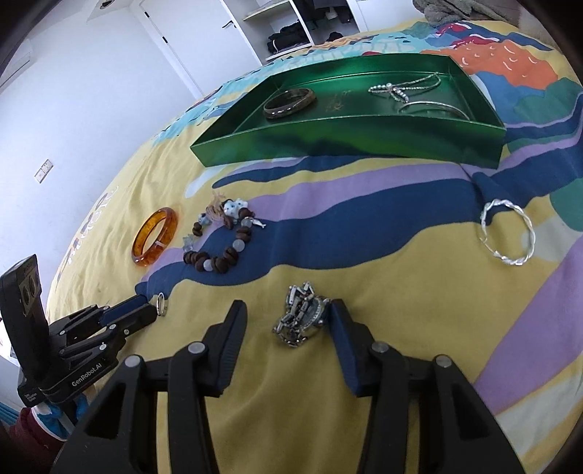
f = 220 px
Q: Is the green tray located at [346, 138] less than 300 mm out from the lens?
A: Yes
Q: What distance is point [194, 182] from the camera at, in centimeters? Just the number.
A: 24
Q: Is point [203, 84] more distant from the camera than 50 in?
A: Yes
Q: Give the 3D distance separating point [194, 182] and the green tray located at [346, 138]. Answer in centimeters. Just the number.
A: 18
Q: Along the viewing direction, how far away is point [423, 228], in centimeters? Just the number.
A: 10
